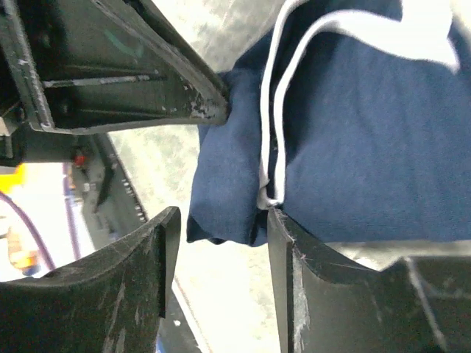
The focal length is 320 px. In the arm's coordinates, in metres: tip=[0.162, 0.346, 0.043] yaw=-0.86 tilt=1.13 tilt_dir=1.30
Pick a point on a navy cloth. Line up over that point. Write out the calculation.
Navy cloth: pixel (401, 174)
Where the gripper would land: (224, 215)
Offset right in the picture ≈ 0.071 m
Offset up in the picture ≈ 0.019 m
Picture right, in the arm's axes = (cos(yaw), sin(yaw)) = (cos(-0.86), sin(-0.86)) = (0.652, -0.758)
Picture up, in the arm's axes = (-sin(yaw), cos(yaw)) = (0.758, 0.652)
Move = offset right · picture right + offset up · picture up = 0.071 · (0.652, -0.758) + 0.019 · (0.758, 0.652) = (0.061, -0.041) m
New position = tip + move = (0.162, 0.346) + (0.061, -0.041) = (0.223, 0.305) m
Length of the move = √(0.061² + (-0.041)²) = 0.073 m
Lined up before moving (within 0.02 m)? 0.073 ≥ 0.02, so no
